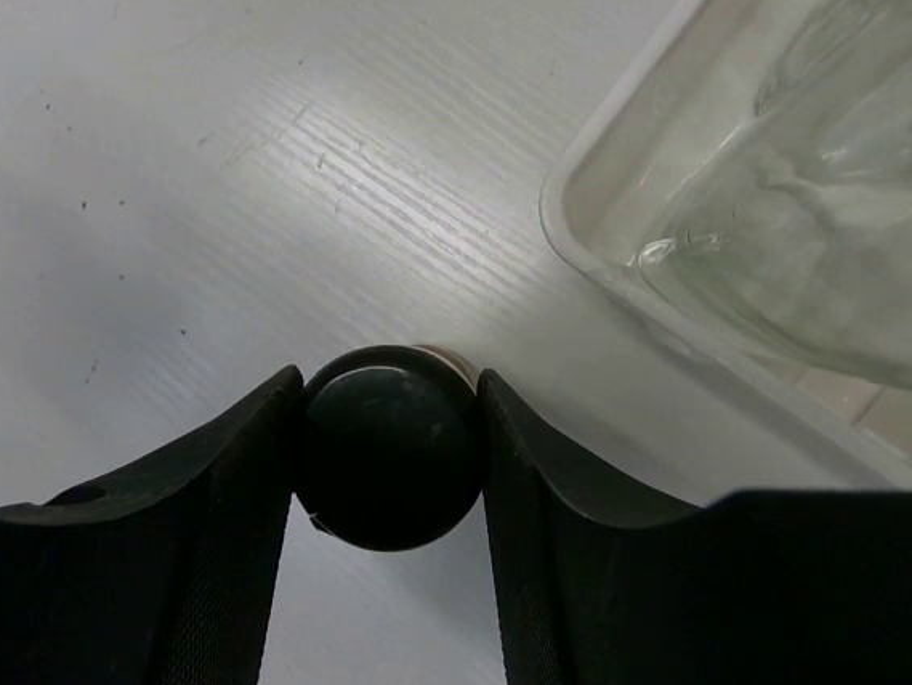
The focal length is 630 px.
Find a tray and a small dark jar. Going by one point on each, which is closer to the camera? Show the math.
Tray: at (608, 265), depth: about 21.6 cm
Small dark jar: at (387, 475), depth: about 12.8 cm
Depths: 12.8 < 21.6
Closer to the camera: small dark jar
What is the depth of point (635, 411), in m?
0.217
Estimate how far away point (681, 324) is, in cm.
21.4
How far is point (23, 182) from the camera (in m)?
0.265
